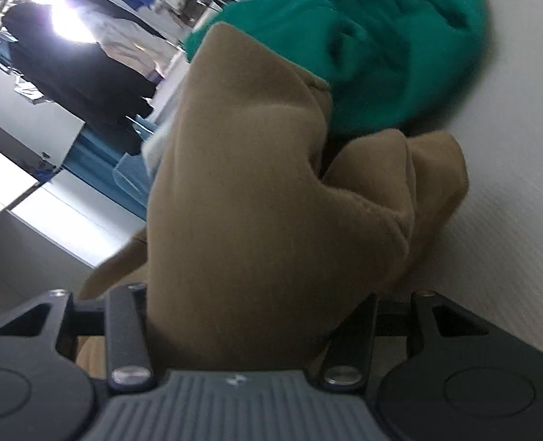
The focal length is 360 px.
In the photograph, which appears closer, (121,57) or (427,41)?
(427,41)

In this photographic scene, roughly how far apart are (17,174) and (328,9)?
6.408ft

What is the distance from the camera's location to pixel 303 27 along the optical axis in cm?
33.7

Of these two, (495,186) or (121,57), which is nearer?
(495,186)

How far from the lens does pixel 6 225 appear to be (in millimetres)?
1430

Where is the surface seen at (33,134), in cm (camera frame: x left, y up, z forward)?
(154.4, 53.3, 196.5)

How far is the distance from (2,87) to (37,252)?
123.5cm

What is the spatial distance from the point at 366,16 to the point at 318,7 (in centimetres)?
5.5

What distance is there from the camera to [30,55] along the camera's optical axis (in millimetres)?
1094

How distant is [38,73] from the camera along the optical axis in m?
1.15

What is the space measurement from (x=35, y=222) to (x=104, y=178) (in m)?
0.79

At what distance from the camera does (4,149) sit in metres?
1.79

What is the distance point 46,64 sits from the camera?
44.60 inches

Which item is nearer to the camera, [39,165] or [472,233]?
[472,233]

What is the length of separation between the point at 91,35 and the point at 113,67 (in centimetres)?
35.3

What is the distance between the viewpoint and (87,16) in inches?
53.71

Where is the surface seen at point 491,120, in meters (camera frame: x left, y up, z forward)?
(-0.191, 0.080, 0.264)

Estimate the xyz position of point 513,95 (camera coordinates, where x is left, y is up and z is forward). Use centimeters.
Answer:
(-21.1, 9.9, 24.9)

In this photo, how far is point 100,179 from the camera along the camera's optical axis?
7.289ft

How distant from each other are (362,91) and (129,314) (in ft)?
1.05

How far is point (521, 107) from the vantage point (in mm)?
236

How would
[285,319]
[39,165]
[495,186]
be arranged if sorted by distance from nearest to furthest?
[285,319], [495,186], [39,165]

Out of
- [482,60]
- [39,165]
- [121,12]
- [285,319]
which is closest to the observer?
[285,319]
